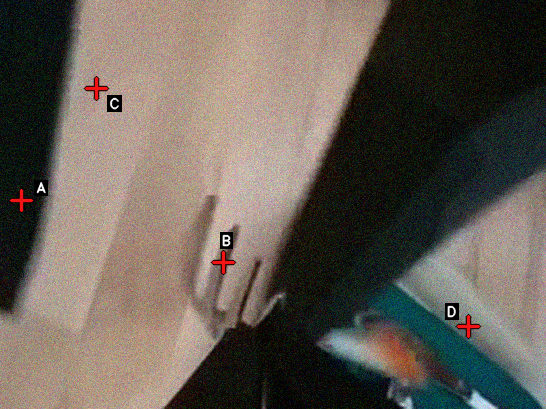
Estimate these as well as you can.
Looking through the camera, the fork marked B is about 323 millimeters away.
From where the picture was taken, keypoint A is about 91 millimeters away.
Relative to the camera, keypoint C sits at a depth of 281 millimeters.
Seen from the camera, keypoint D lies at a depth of 454 millimeters.
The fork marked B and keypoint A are 234 millimeters apart.
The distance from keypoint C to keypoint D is 294 millimeters.
